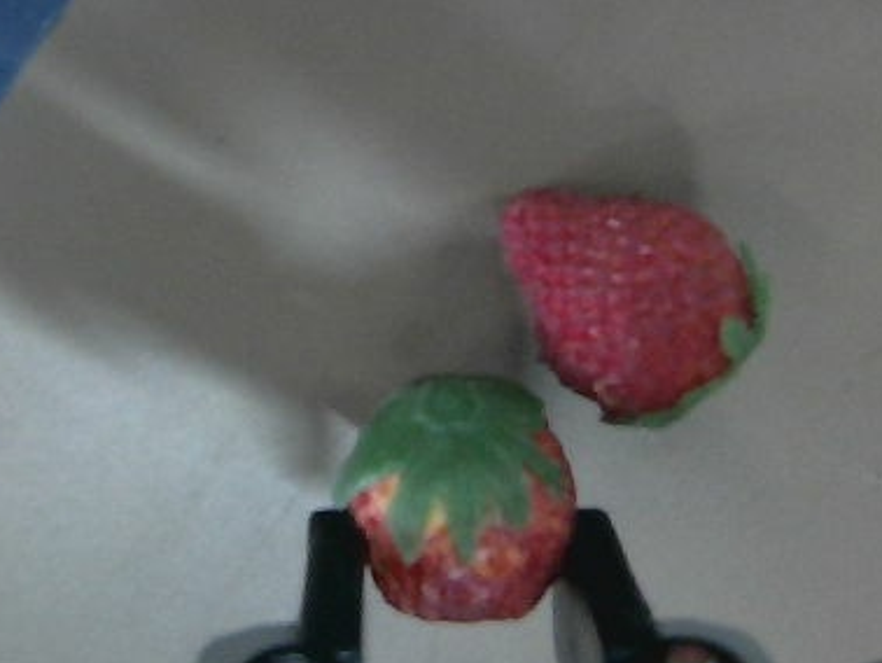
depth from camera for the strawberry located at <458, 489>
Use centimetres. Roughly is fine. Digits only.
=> 14
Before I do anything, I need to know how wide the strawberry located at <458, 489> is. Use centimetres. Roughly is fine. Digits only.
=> 3
